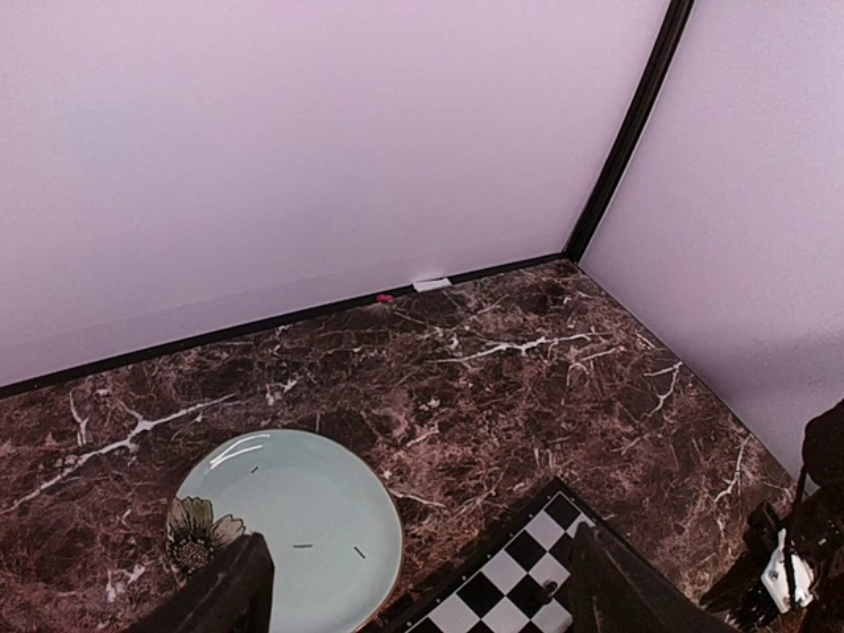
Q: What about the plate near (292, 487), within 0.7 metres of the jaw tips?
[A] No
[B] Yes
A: B
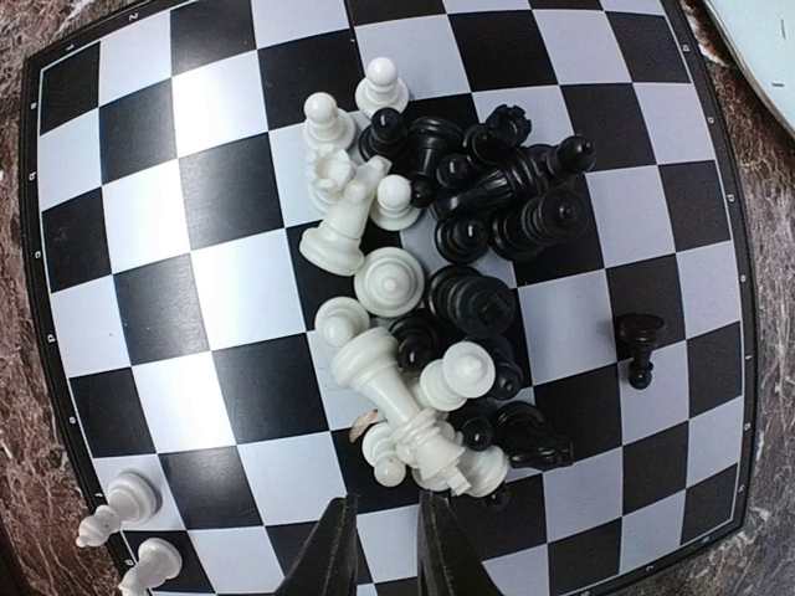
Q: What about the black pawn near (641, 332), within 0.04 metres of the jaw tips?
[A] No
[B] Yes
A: A
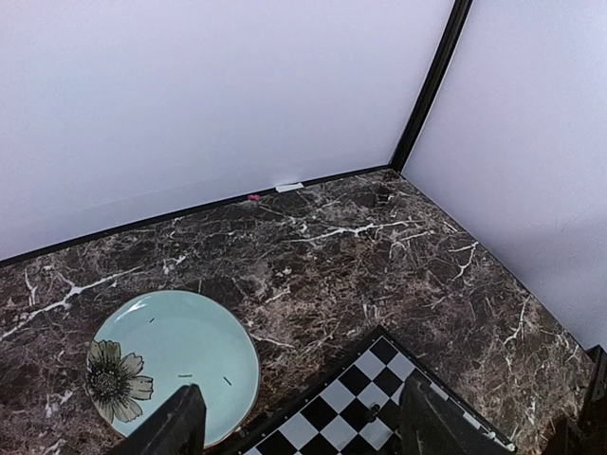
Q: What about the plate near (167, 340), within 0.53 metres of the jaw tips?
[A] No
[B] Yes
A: B
